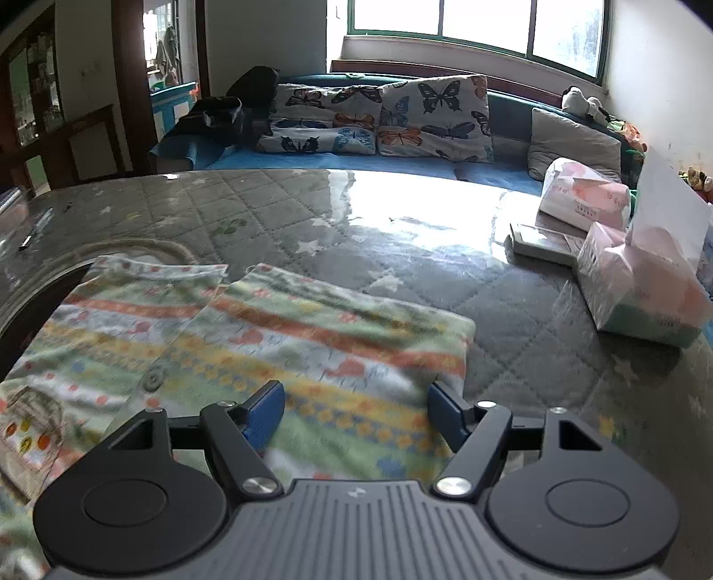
From the lens, pixel 186,390 is about 6.4 inches away.
Pixel 338,350 sits 7.4 inches from the camera.
Seen from the camera, pixel 293,111 lies at a depth of 58.6 inches.
Relative to the camera, pixel 190,294 sits at a depth of 8.7 inches.
